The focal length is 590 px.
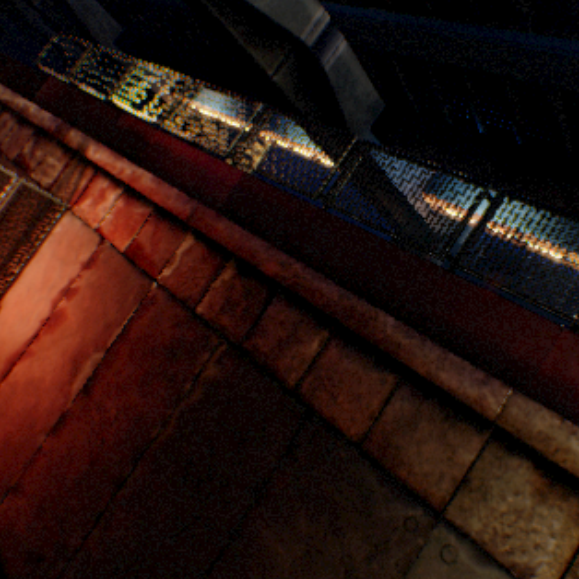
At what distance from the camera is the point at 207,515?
24.7 feet

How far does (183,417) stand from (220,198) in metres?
3.77

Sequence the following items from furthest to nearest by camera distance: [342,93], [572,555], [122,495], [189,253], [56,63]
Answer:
[56,63] > [342,93] > [189,253] > [122,495] > [572,555]

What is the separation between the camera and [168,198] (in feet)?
34.2

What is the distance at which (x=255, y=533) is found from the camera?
702 centimetres

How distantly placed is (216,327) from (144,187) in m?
3.63

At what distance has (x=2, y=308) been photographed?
1243 centimetres

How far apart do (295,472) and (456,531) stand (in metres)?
2.05

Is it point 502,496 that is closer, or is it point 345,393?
point 502,496

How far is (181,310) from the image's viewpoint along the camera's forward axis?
367 inches

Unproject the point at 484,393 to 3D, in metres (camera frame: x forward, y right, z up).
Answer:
(5.82, 2.00, -1.06)

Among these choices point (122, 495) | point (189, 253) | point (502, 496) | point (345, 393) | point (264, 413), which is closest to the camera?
point (502, 496)

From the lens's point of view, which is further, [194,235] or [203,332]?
[194,235]

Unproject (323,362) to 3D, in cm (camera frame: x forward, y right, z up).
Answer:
(736, 46, -91)

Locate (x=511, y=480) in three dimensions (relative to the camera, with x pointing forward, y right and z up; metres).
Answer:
(5.50, 2.16, -1.84)

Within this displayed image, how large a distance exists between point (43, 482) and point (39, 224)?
17.1 ft

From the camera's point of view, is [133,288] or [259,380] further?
[133,288]

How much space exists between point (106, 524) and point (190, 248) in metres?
4.17

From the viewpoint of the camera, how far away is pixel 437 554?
5686 millimetres

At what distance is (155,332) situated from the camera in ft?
31.1

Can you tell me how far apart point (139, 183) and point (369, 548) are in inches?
302

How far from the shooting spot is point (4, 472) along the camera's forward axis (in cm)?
1023

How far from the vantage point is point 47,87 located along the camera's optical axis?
1628cm
